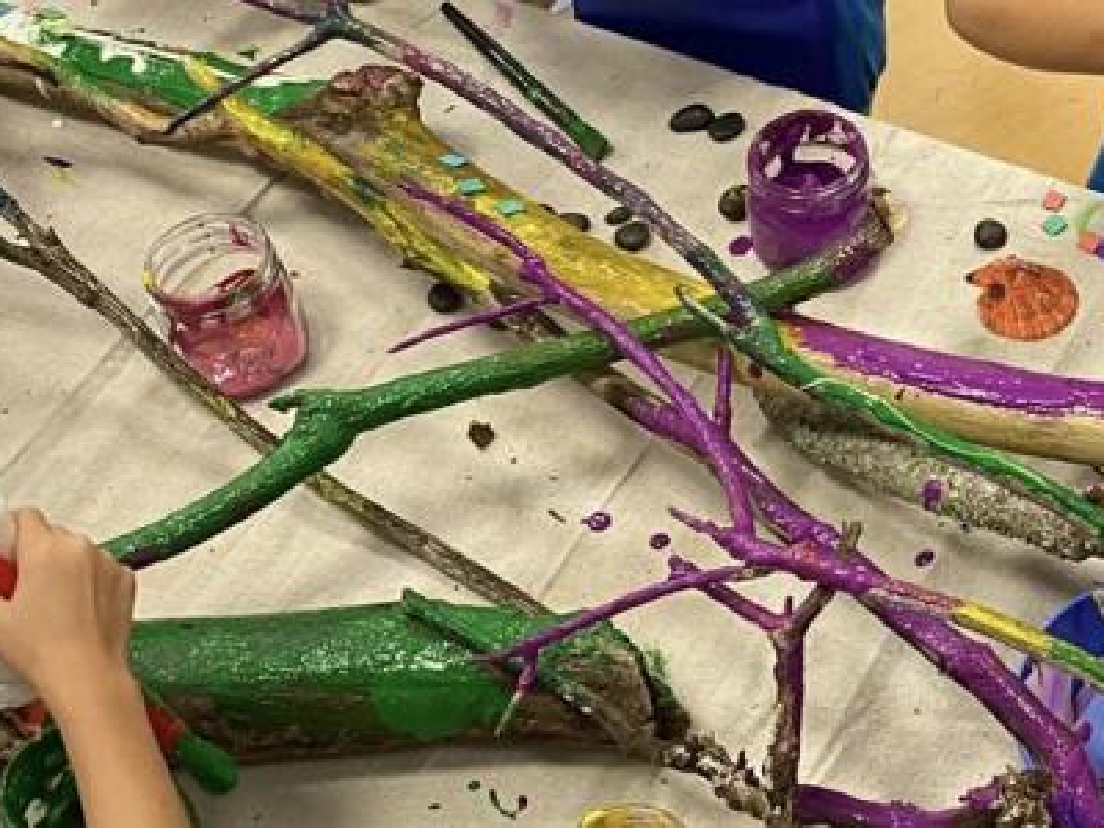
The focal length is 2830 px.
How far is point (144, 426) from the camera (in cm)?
151.6
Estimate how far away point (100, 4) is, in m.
1.760
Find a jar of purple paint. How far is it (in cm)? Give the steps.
Pixel: (804, 186)
Endpoints: (774, 269), (832, 114)
Apparent size = √((832 - 774)² + (269 - 114)²) = 165 px
Real size ≈ 8.8 cm
Distance from the camera = focal length · real size / apparent size = 2830 · 8.8 / 165 = 150.9 cm
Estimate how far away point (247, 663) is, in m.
1.330
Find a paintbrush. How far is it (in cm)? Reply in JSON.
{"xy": [158, 713], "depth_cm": 127.4}
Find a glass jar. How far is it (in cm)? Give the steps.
Pixel: (227, 302)
Endpoints: (180, 224), (274, 385)
Apparent size = √((274 - 180)² + (385 - 224)²) = 186 px
Real size ≈ 9.9 cm
Distance from the camera = focal length · real size / apparent size = 2830 · 9.9 / 186 = 150.6 cm
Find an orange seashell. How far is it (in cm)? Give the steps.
Pixel: (1025, 299)
Endpoints: (964, 280), (1077, 310)
Apparent size = √((1077 - 964)² + (310 - 280)²) = 117 px
Real size ≈ 6.1 cm
Distance from the camera = focal length · real size / apparent size = 2830 · 6.1 / 117 = 147.5 cm
